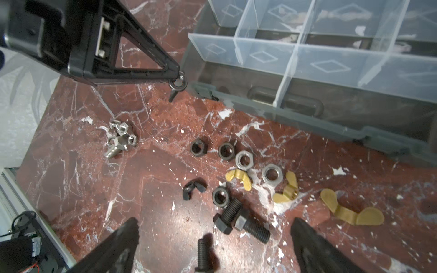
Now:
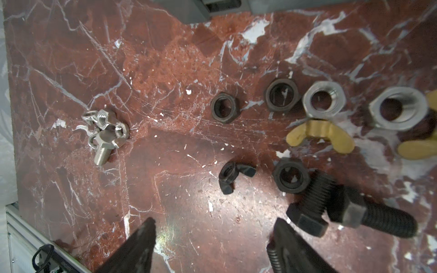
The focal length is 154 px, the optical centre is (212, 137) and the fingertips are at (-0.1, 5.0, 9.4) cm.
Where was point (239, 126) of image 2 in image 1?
[204, 161]
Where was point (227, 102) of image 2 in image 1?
[200, 145]
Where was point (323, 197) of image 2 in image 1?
[232, 212]
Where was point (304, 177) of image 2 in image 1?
[226, 199]
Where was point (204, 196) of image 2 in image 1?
[172, 198]
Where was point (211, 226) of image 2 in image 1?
[169, 220]
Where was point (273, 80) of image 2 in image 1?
[225, 142]
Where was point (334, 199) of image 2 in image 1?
[236, 213]
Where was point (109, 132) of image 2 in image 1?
[123, 138]
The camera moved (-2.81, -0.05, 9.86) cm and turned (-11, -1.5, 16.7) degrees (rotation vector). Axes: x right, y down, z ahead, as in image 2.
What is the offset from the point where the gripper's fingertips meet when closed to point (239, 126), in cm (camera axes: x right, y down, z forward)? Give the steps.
Same point in image 1: (204, 161)
Lens distortion: small
With the camera's turn undone = (204, 161) rotated by (11, 1.5, -16.7) degrees = (211, 132)
Shift in x = 211 - 239 = -28 px
Pixels from centre = 211 - 212 = -1 px
Depth = (focal length × move right - pixels from centre × move ahead) / shift = (154 × (-2.81) - (-1) × 9.86) / (-28) = (-432.74 - (-9.86)) / (-28) = -422.88 / (-28) = 15.1 cm
Right of the camera = (x - centre x) × depth / focal length = (239 - 212) × 15.1 / 154 = 2.6 cm
Down from the camera = (y - centre y) × depth / focal length = (126 - 137) × 15.1 / 154 = -1.1 cm
From the fingertips = (right, down, depth) - fingertips = (2.6, -1.1, 15.1) - (-0.1, 5.0, 9.4) = (2.7, -6.1, 5.7) cm
Between the fingers? no
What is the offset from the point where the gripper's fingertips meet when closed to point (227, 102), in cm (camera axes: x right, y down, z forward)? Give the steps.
Same point in image 1: (200, 145)
Lens distortion: small
With the camera's turn undone = (200, 145) rotated by (11, 1.5, -16.7) degrees = (202, 118)
Shift in x = 202 - 227 = -25 px
Pixels from centre = 202 - 212 = -10 px
Depth = (focal length × move right - pixels from centre × move ahead) / shift = (154 × (-2.81) - (-10) × 9.86) / (-25) = (-432.74 - (-98.6)) / (-25) = -334.14 / (-25) = 13.4 cm
Right of the camera ≈ 1.3 cm
Down from the camera ≈ -2.8 cm
From the fingertips = (right, down, depth) - fingertips = (1.3, -2.8, 13.4) - (-0.1, 5.0, 9.4) = (1.4, -7.8, 4.0) cm
Between the fingers? no
